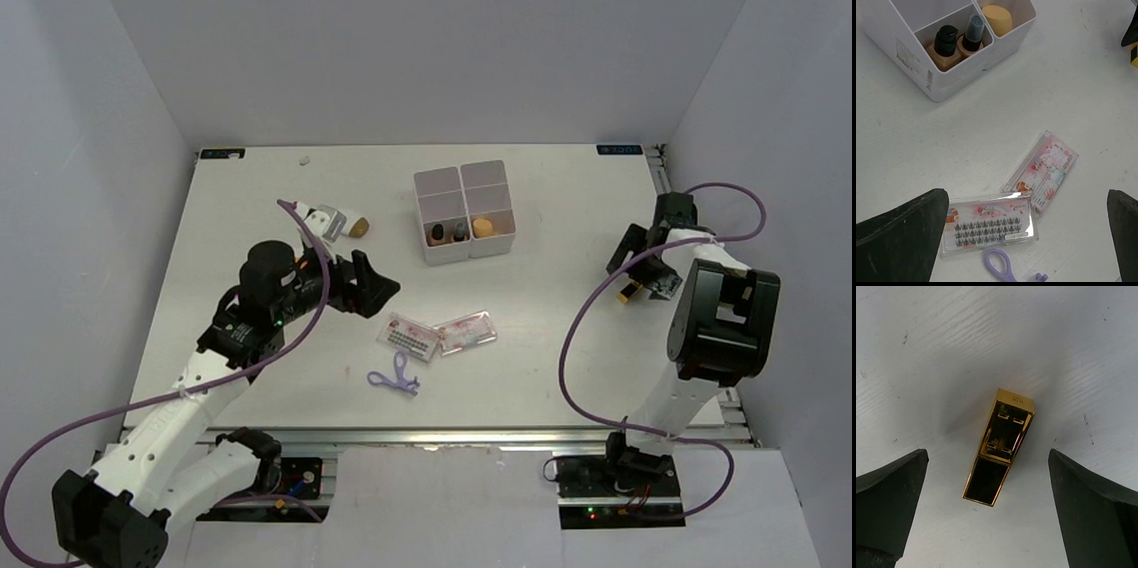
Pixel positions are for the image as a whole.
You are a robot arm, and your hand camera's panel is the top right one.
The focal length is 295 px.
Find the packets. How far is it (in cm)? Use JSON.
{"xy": [988, 223], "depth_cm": 36.1}
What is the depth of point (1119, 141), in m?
0.501
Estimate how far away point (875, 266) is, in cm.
8.6
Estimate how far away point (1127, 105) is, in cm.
54.1
